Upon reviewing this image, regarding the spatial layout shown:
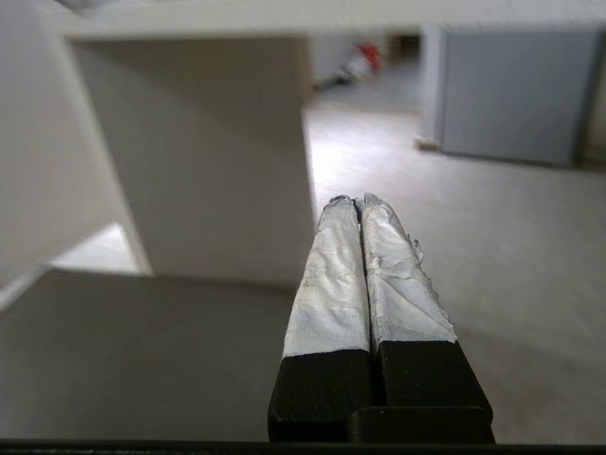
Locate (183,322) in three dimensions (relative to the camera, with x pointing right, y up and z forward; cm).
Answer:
(-12.0, -9.5, 41.5)

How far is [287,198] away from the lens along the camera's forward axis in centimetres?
118.2

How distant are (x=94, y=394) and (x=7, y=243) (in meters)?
1.53

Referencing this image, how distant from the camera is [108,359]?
0.38 meters

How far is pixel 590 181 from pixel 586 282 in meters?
0.74

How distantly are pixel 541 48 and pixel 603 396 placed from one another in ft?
4.84

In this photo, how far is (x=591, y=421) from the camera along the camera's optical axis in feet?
2.83

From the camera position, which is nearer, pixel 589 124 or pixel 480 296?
pixel 480 296

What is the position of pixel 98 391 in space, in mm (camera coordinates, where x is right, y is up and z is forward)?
(-173, -139, 351)

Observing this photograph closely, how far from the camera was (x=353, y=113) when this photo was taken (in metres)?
3.04

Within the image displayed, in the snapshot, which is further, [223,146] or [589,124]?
[589,124]

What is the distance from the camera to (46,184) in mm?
1646

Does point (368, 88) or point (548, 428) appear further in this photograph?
point (368, 88)

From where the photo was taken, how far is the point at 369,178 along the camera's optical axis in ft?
6.75

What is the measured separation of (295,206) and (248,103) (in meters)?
0.37

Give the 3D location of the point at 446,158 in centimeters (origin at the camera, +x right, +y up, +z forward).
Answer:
(76.4, 36.8, 214.8)

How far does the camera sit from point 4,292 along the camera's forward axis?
1528 millimetres

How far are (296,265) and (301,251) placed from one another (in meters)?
0.04

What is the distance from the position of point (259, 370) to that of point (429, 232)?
134.0cm

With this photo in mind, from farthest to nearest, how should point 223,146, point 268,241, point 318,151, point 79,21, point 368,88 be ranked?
point 368,88, point 318,151, point 268,241, point 223,146, point 79,21

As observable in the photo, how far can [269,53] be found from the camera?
0.98m

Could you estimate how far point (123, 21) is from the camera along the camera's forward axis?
1.669 feet

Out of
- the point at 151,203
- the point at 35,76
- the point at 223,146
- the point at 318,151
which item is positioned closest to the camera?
the point at 151,203
